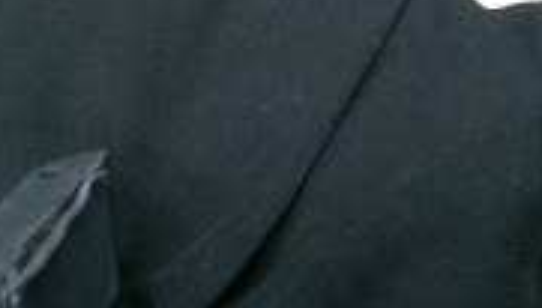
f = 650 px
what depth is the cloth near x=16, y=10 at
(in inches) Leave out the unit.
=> 6.5
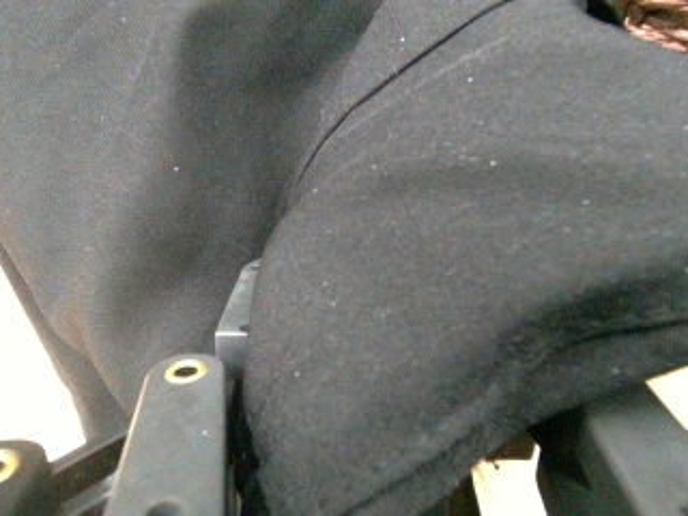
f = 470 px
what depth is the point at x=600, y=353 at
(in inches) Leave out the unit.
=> 2.3
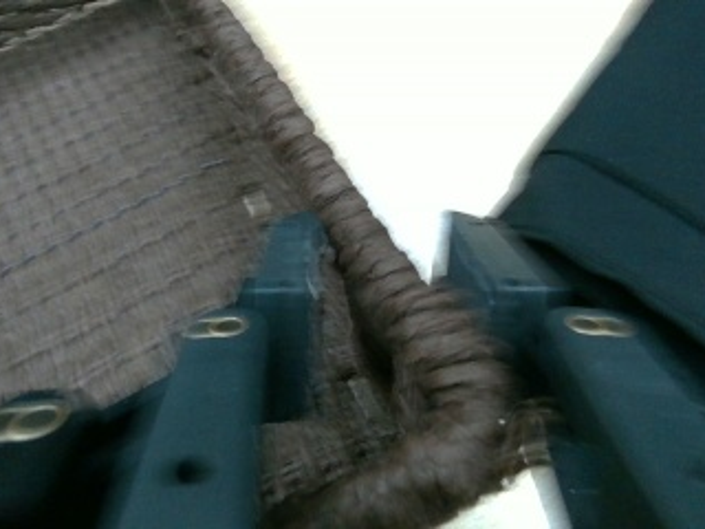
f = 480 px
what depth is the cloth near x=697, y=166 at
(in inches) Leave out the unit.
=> 8.7
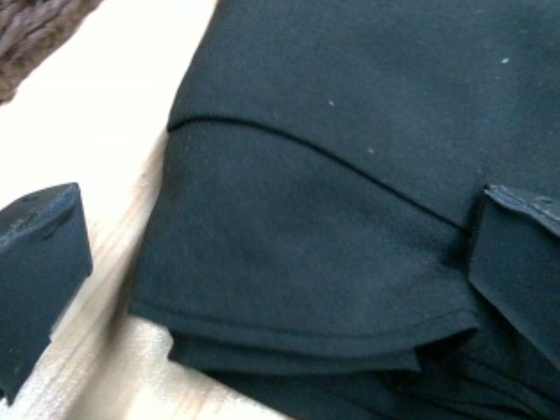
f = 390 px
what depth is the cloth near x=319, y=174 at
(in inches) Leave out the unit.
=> 3.7
